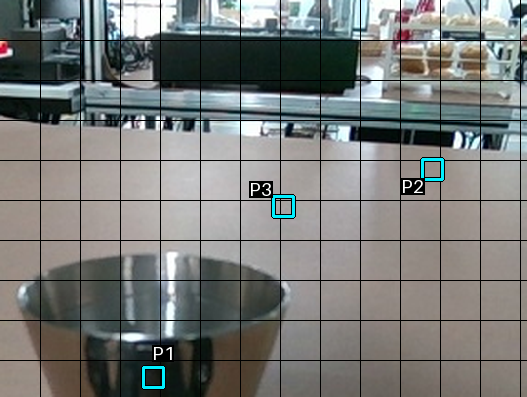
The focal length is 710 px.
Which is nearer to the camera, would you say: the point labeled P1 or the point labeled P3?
the point labeled P1
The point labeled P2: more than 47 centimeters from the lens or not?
yep
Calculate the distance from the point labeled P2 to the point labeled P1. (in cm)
87.5 centimeters
